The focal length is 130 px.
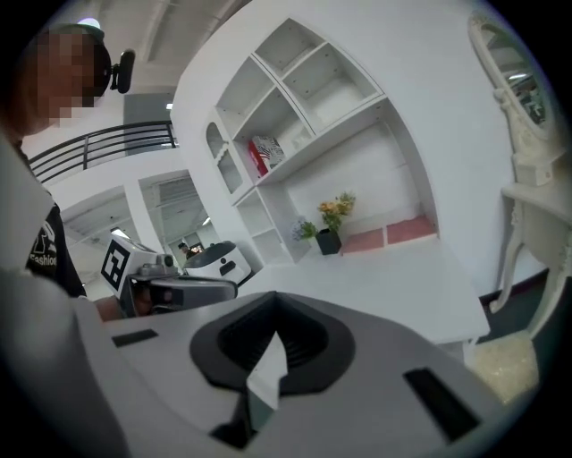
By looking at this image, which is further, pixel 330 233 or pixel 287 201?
pixel 287 201

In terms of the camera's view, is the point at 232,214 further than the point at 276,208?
Yes

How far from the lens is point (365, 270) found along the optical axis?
1.402 feet

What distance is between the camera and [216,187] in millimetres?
1421

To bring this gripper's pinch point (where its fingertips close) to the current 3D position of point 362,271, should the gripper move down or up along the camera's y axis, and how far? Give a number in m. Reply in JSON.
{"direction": "down", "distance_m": 0.103}

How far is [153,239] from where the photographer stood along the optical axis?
1.328 m

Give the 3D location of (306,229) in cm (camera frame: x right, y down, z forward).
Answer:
(13.3, 0.5, 65.3)

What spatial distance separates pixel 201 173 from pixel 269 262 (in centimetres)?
145.9

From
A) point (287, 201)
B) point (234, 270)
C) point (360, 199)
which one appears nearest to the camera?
point (360, 199)

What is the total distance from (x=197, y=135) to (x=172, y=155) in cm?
80.7

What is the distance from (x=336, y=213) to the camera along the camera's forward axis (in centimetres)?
58.3

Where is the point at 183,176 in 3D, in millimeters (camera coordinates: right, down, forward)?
(-1627, -885, 1945)

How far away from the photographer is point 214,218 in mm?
1784

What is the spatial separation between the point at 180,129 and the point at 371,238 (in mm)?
2797

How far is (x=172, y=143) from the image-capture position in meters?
1.819

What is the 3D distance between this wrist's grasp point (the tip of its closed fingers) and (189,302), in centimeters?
11.2

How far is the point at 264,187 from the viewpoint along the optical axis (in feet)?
2.551

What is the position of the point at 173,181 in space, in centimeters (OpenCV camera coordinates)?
(-177.5, -79.9, 187.5)

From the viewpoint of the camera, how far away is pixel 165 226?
3653 millimetres

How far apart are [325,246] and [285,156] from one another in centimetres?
61.7

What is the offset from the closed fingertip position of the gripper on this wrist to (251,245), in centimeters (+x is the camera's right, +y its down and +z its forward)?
(-28.2, 12.9, 129.6)

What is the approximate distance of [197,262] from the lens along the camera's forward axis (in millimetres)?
1065

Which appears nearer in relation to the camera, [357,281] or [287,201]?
[357,281]

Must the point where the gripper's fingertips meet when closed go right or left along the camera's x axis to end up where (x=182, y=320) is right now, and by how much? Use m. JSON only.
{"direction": "left", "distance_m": 0.042}

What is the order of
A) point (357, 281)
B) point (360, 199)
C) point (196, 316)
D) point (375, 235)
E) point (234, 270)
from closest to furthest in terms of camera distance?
point (196, 316) < point (357, 281) < point (375, 235) < point (360, 199) < point (234, 270)

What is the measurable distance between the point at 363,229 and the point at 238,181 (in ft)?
2.657

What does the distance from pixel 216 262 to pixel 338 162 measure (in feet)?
3.871
